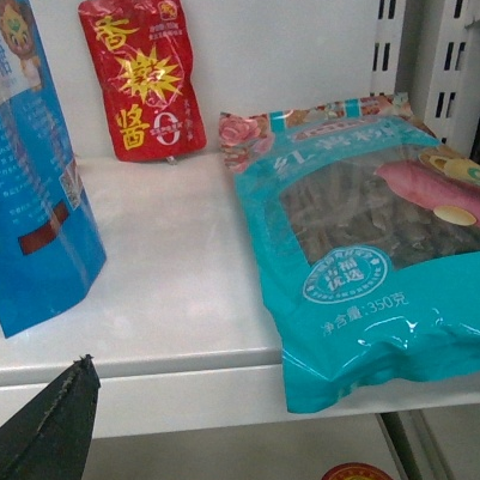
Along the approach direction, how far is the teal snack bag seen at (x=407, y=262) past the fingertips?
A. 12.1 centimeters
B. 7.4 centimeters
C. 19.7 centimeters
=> A
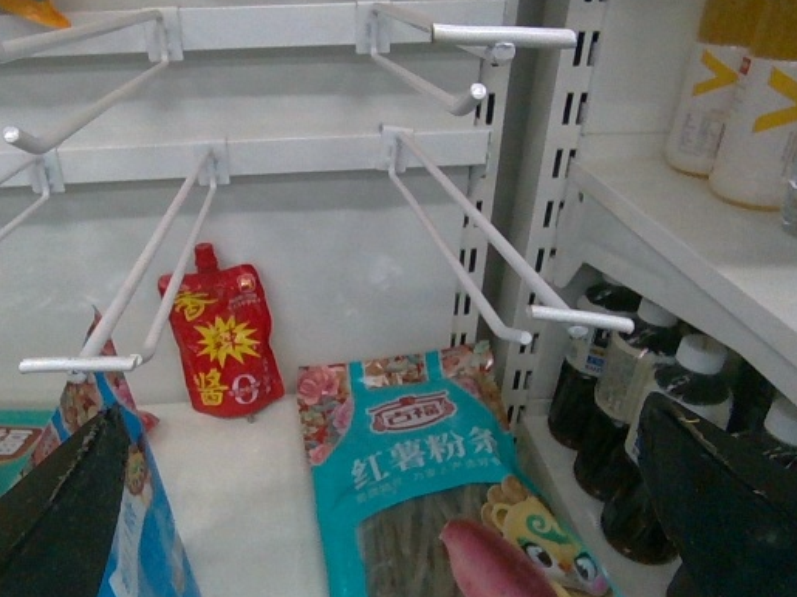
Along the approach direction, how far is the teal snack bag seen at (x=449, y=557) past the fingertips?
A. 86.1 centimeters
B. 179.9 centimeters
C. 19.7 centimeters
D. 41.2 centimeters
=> C
